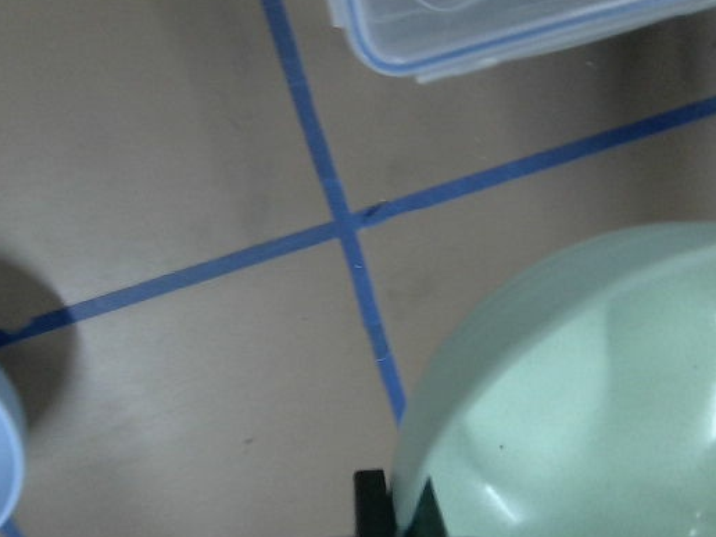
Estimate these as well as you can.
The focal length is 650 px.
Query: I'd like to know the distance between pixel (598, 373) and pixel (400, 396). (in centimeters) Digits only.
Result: 20
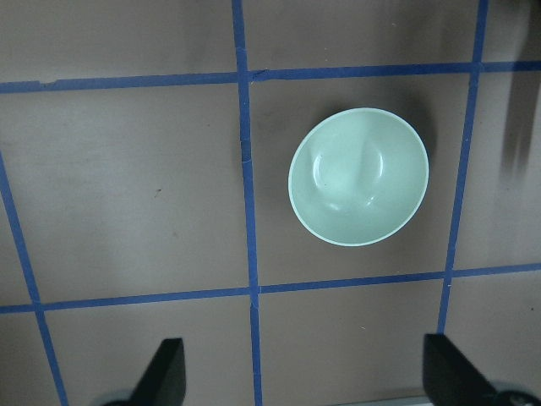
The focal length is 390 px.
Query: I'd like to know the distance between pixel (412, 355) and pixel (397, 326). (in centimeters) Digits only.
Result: 5
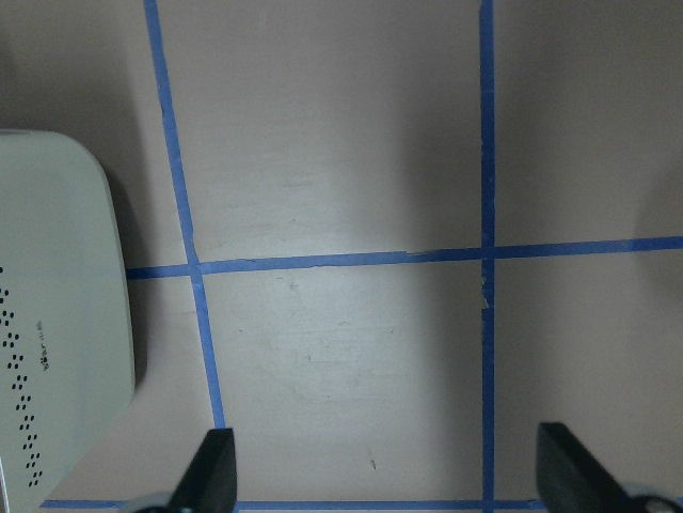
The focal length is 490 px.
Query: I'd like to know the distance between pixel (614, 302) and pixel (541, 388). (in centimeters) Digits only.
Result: 9
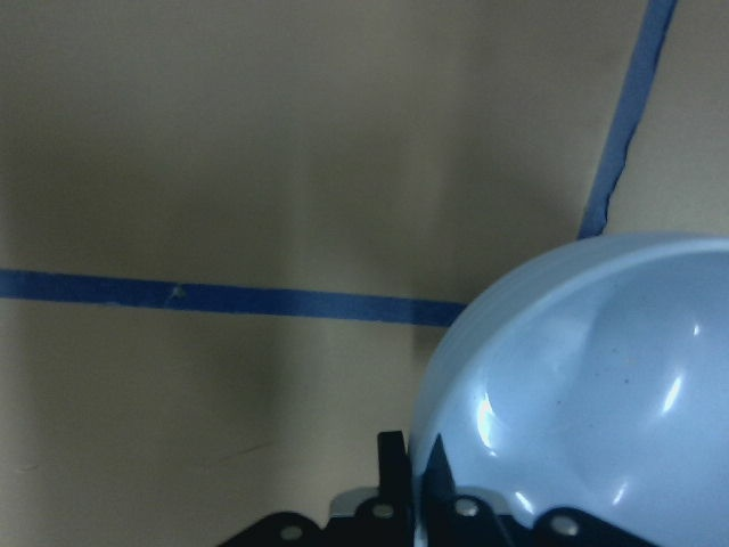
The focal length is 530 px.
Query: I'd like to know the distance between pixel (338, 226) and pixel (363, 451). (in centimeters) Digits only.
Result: 9
